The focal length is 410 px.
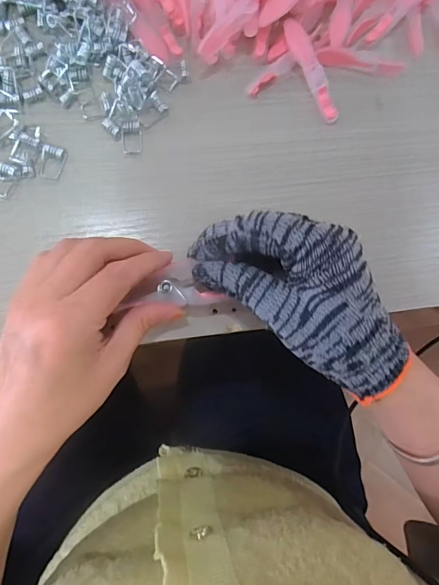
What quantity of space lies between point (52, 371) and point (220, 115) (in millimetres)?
211

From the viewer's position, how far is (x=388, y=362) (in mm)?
228

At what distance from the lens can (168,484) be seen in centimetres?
31.8

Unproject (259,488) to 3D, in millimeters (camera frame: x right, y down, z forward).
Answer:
(31, 152, 315)

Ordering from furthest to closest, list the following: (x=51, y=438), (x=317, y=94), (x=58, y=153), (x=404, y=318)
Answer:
(x=404, y=318) > (x=317, y=94) > (x=58, y=153) > (x=51, y=438)

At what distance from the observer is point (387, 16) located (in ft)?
1.03

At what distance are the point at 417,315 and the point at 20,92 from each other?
3.360 ft

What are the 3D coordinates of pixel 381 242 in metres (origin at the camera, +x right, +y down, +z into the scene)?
(0.123, -0.038, 0.308)

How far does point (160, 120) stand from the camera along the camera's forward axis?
0.29 meters

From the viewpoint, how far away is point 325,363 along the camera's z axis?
22.9 cm

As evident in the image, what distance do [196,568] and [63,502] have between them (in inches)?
9.85

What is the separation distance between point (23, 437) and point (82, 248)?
108 mm

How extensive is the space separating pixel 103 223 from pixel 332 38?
222 millimetres

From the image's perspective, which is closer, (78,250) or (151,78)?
(78,250)

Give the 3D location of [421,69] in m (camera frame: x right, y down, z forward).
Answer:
(0.160, -0.177, 0.321)

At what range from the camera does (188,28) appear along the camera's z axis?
29.3 centimetres

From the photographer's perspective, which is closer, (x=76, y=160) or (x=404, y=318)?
(x=76, y=160)

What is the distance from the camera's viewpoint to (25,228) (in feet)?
0.89

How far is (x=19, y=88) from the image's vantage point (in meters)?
0.28

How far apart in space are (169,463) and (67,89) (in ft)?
1.02

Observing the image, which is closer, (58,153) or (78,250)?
(78,250)

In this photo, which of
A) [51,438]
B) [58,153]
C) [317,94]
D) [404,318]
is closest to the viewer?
[51,438]

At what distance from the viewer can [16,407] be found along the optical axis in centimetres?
22.1
